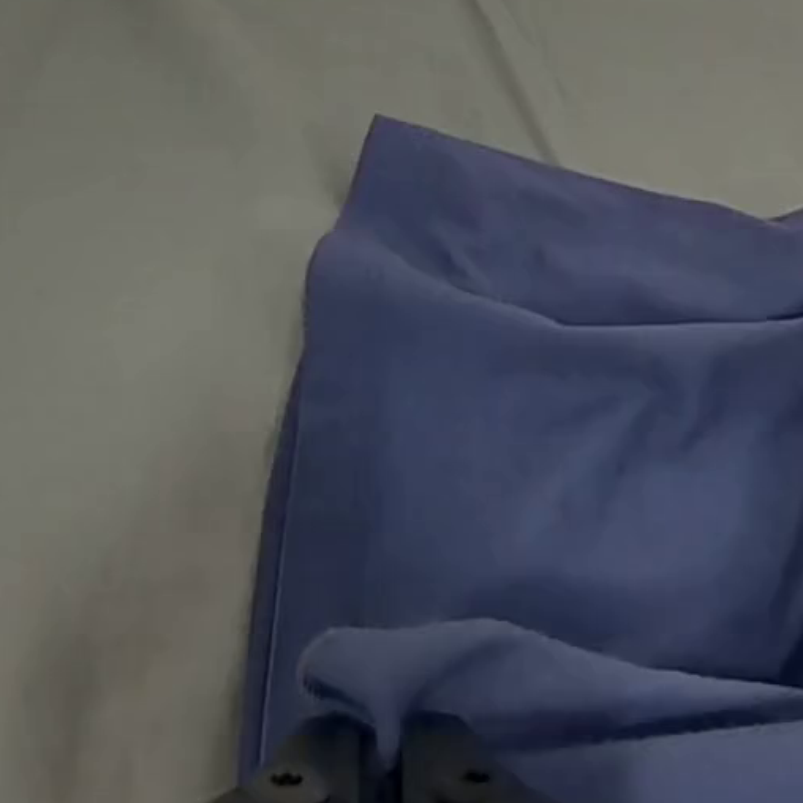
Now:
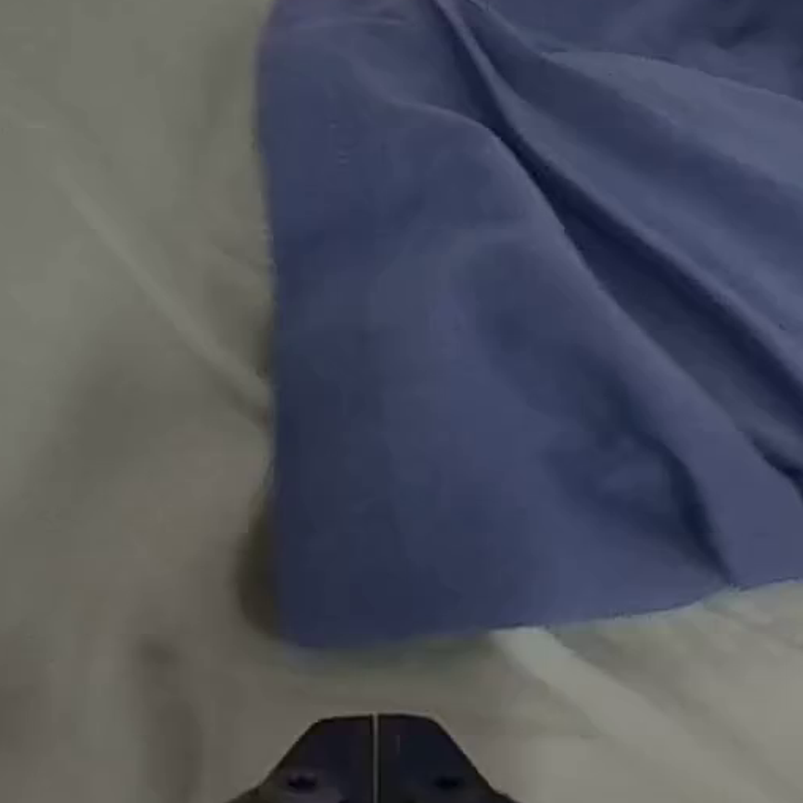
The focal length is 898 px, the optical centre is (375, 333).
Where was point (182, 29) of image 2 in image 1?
[24, 572]
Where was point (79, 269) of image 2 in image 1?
out of view
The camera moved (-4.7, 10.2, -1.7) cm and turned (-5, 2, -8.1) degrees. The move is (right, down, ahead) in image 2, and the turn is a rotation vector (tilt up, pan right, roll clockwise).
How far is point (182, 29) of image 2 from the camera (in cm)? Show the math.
In image 1: (24, 572)
Lens distortion: too large to triangulate
Depth ≈ 21.1 cm
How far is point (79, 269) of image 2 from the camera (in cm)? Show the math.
In image 1: out of view, so can't triangulate
Depth ≈ 16.8 cm
